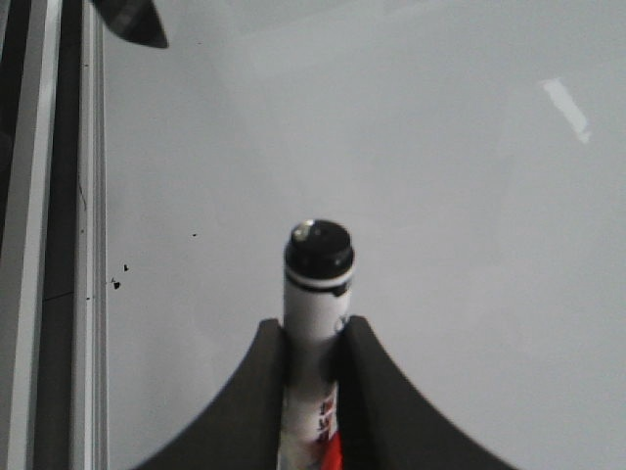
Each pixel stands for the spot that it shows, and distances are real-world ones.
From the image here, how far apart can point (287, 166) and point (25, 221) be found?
188 millimetres

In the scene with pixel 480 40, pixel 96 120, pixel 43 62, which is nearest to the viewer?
pixel 480 40

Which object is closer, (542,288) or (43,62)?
(542,288)

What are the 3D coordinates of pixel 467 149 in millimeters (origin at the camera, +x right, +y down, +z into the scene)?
(96, -48, 306)

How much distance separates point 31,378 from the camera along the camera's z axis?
29.4 cm

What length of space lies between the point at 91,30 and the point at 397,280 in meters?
0.363

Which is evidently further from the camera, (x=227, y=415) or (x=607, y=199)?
(x=607, y=199)

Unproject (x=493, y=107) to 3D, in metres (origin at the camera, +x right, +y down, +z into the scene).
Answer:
(0.117, -0.078, 0.319)

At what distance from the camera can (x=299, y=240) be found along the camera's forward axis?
102mm

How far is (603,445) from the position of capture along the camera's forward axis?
8.61 inches

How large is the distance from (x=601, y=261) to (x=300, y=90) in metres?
0.225

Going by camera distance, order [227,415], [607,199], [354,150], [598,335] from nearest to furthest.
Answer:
[227,415]
[598,335]
[607,199]
[354,150]

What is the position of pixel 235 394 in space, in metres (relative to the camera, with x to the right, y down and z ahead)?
(-0.014, 0.028, 0.080)

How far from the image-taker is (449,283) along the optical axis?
265 mm

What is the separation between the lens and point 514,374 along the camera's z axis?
0.238m

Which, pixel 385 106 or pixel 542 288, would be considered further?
pixel 385 106

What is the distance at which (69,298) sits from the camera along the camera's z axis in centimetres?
30.9

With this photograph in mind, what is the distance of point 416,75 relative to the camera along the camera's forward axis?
344 millimetres

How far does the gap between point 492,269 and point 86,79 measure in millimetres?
349

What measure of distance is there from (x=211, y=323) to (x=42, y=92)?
0.270 meters

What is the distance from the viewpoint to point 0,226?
358 millimetres

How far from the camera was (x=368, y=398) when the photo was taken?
0.262 feet

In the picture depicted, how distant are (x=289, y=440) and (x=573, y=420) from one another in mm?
161
